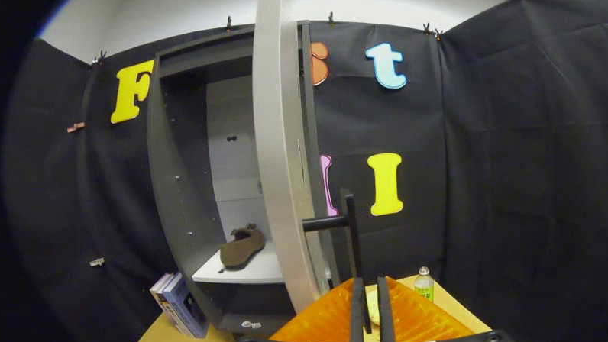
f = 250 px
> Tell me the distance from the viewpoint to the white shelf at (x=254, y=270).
57.0 centimeters.
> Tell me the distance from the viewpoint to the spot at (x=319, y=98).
100.8 centimeters.
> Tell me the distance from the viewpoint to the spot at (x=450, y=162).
102.1 centimeters.
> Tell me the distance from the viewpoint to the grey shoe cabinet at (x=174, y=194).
53.5 centimeters.
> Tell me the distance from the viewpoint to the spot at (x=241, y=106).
71.3 centimeters.
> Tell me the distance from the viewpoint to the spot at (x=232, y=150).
72.9 centimeters.
